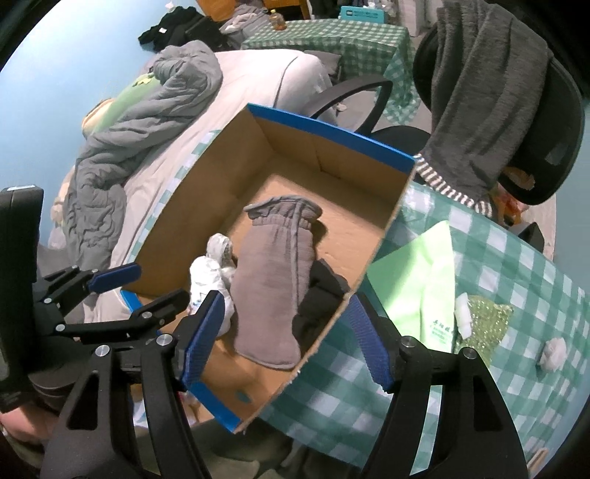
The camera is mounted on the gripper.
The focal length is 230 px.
Under 50 cm from the camera, the light green sheet at (417, 287)?
=> Yes
The black cloth at (321, 299) to the spot at (129, 217), how far?
=> About 95.9 cm
How far would I have to move to get from the light green sheet at (417, 287) to the crumpled white plastic bag at (210, 276) in a straight line?
=> About 24.4 cm
Need depth of the grey cloth pouch at (273, 273) from the camera.
=> About 24.9 cm
Give me the range from the camera to the crumpled white plastic bag at (210, 276).
=> About 24.4 cm
The spot at (466, 247) closer than 50 cm to the lens?
=> Yes
